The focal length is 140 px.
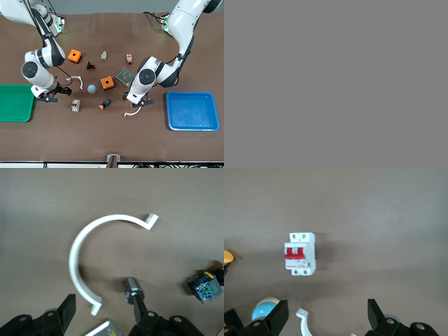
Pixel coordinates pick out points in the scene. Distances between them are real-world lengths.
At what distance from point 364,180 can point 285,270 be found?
245 mm

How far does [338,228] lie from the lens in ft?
0.897

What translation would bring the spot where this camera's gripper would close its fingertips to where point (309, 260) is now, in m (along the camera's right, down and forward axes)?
(-0.037, -0.046, 0.080)

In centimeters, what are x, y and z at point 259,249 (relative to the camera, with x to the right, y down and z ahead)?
(-16.8, -0.7, 29.1)

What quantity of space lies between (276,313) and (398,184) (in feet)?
0.935

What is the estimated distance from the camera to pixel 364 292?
11.25 inches

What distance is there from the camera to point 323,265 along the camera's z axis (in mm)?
285

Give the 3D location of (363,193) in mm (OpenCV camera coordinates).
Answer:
(51, -114, 262)

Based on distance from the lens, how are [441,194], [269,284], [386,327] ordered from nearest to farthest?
[386,327] → [441,194] → [269,284]

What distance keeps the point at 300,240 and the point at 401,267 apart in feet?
0.672

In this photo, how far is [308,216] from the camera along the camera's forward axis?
275mm

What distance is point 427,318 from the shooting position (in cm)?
28.3

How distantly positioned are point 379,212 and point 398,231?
0.053 meters

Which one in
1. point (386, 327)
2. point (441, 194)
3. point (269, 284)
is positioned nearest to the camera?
point (386, 327)

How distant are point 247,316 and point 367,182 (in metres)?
0.394

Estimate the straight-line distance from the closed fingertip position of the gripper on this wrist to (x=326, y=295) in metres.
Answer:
0.134

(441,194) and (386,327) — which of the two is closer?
(386,327)

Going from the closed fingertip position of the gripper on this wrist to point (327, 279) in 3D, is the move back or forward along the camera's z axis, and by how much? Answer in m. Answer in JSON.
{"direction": "forward", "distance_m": 0.125}

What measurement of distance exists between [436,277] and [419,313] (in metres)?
0.084

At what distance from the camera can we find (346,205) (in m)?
0.267

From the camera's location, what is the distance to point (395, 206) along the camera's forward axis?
261 mm

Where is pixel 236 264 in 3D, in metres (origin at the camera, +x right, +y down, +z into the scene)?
(-0.223, 0.026, 0.298)

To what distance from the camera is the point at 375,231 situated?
0.269 m

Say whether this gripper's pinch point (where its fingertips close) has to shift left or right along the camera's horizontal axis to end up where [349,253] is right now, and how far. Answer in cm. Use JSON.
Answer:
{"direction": "right", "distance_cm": 3.6}

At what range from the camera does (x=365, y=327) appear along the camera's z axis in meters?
0.295

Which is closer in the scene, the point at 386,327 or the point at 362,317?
the point at 386,327
